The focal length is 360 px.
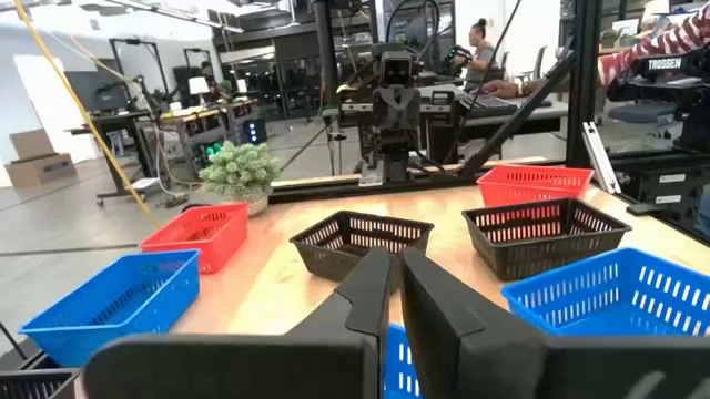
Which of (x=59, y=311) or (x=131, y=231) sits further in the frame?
(x=131, y=231)

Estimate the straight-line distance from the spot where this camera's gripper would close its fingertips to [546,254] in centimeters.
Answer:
35.0

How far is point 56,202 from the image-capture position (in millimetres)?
4377

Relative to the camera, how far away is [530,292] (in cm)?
31.5

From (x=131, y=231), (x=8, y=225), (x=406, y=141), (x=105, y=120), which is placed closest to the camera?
(x=406, y=141)

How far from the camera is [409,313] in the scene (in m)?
0.087

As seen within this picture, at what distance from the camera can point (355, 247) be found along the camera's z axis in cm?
53.4

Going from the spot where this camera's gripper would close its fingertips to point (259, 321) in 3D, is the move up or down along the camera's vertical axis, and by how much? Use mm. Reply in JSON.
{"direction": "down", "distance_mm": 115}

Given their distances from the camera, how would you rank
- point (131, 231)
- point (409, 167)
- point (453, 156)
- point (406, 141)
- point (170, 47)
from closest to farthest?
point (406, 141)
point (409, 167)
point (453, 156)
point (131, 231)
point (170, 47)

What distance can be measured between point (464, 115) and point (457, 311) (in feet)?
3.304

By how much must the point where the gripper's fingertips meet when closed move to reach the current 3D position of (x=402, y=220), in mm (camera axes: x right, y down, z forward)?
(49, 4, 373)

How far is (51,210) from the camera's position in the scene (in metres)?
4.096

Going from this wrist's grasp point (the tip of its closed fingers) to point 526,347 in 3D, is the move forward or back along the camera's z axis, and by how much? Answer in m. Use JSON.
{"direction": "back", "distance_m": 0.069}

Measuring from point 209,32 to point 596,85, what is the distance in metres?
4.921

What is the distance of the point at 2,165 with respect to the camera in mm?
4405

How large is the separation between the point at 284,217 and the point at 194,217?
162 mm

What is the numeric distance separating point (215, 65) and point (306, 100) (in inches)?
48.40

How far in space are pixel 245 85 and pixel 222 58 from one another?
0.435 metres

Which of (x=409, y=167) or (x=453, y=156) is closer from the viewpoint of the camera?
(x=409, y=167)

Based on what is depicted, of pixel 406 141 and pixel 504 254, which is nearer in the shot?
pixel 504 254

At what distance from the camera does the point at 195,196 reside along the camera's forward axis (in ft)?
11.577

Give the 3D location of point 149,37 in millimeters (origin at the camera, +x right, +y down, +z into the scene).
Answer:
(-2502, -1989, 4262)

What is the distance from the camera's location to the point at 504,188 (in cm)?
56.1

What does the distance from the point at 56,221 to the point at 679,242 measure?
15.673 feet

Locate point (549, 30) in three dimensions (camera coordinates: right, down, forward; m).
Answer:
(1.963, -1.769, 3.646)

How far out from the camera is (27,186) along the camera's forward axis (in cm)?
475.6

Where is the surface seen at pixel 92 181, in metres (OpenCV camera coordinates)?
(-3.801, -0.311, 5.094)
